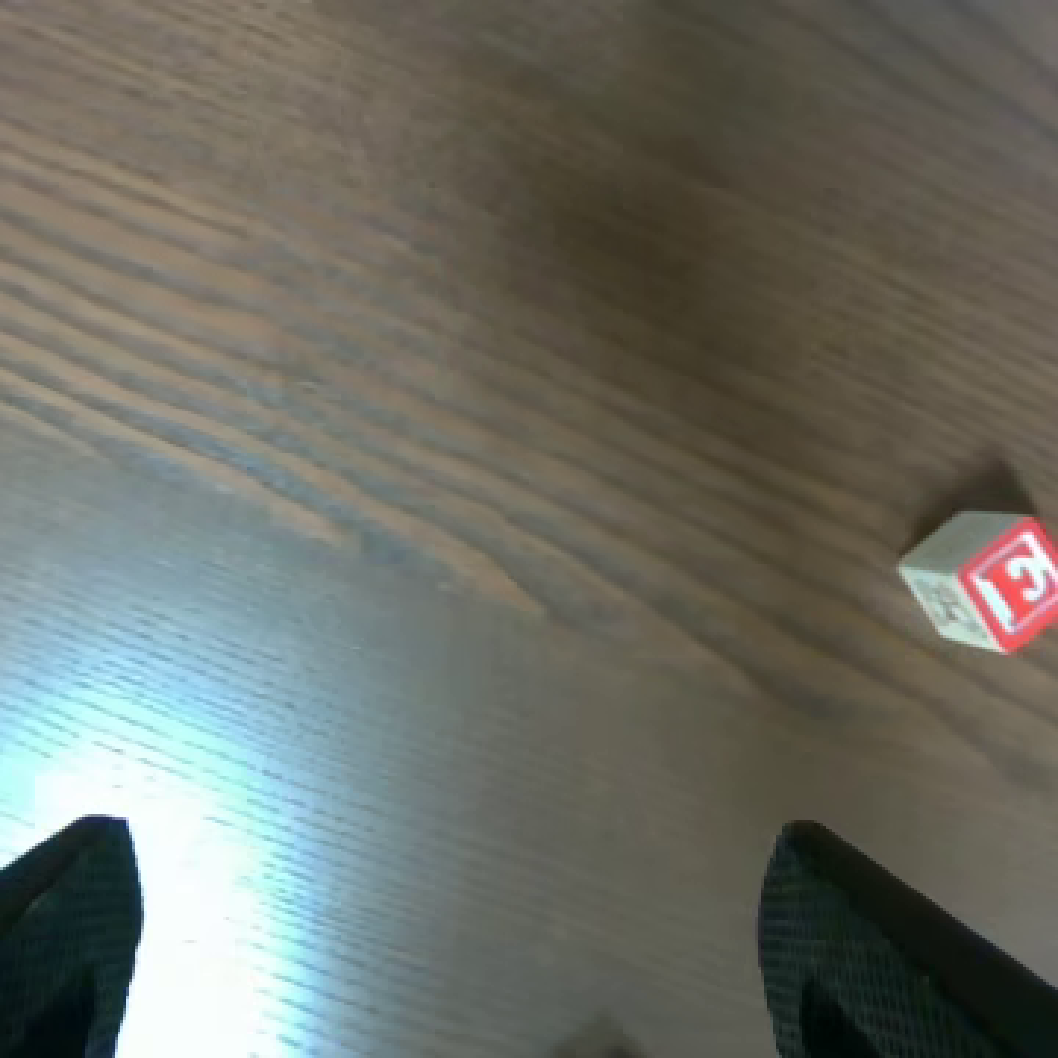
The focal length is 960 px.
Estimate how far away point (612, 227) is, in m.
0.287
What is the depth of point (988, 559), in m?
0.273
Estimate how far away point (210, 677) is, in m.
0.283
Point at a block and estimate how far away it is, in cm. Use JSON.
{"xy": [985, 574], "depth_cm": 27.3}
